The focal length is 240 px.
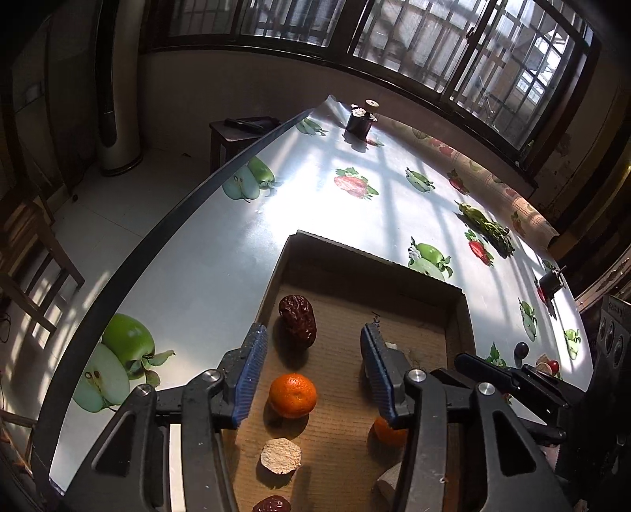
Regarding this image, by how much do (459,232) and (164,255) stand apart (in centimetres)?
45.0

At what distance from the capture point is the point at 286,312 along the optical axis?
18.3 cm

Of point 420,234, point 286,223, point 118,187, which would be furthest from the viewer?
point 118,187

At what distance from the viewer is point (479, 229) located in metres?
0.431

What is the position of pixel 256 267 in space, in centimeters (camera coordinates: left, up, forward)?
(5.5, -0.2, 22.8)

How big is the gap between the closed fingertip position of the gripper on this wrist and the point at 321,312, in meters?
0.086

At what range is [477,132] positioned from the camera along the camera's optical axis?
964 mm

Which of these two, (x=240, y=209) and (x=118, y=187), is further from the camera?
(x=118, y=187)

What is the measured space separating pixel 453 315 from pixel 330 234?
17.4 cm

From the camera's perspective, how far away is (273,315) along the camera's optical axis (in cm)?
20.2

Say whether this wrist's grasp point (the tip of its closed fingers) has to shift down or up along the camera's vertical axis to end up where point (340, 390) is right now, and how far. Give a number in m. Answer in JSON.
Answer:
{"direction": "down", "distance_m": 0.066}

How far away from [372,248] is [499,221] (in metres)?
0.502

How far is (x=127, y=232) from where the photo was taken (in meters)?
1.011

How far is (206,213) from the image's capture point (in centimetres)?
22.2

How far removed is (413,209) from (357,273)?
0.212 m

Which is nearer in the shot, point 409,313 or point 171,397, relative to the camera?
point 171,397

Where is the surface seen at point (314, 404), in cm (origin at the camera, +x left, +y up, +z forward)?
(0.0, -9.7, 15.0)

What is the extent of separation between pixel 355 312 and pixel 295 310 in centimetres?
6.8

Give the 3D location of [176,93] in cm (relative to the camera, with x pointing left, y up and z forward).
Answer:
(87.8, 109.8, 106.4)

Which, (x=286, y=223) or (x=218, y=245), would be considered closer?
(x=218, y=245)

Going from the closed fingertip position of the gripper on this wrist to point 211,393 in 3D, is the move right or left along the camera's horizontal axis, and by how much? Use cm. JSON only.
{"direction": "left", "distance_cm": 3.5}

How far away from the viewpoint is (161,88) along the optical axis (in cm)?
103.2

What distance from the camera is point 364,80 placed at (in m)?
0.899

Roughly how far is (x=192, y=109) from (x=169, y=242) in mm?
1510

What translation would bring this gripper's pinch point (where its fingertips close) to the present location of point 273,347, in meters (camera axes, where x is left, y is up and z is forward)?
(0.033, -0.031, 0.055)

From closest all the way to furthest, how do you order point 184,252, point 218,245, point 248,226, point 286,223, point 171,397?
1. point 171,397
2. point 184,252
3. point 218,245
4. point 248,226
5. point 286,223

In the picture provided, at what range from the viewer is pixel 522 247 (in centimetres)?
48.2
